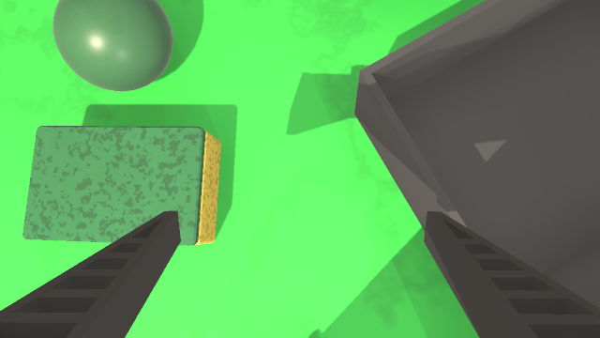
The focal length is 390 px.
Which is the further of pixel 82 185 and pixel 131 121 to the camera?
pixel 131 121

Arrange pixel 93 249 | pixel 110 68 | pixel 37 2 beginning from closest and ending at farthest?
pixel 110 68
pixel 93 249
pixel 37 2

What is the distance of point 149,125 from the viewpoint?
26.4cm

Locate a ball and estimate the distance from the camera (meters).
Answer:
[113, 41], 0.211 meters

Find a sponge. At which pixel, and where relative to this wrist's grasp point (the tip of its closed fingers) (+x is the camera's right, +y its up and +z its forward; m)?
(121,182), offset (-0.103, 0.014, 0.074)

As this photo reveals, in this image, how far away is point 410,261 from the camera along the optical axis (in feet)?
0.768

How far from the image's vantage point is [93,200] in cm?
22.1

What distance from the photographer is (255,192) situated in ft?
0.820

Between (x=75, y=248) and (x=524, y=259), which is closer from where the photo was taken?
(x=524, y=259)

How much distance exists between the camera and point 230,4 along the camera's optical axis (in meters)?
0.272

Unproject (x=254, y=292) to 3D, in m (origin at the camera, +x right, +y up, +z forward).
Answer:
(-0.028, -0.077, 0.241)

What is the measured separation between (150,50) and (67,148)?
0.076 metres

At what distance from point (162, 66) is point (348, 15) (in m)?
0.127

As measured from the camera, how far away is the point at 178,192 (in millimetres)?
217

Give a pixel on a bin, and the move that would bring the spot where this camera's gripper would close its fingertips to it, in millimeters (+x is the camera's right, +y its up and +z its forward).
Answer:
[501, 130], offset (123, 46, 89)

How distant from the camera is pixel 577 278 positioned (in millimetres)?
191

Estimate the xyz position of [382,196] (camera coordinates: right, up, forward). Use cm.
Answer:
(5.1, -1.7, 24.1)

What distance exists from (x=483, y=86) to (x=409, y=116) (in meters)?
0.049

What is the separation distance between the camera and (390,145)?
0.667 ft

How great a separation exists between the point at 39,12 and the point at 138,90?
0.337 feet
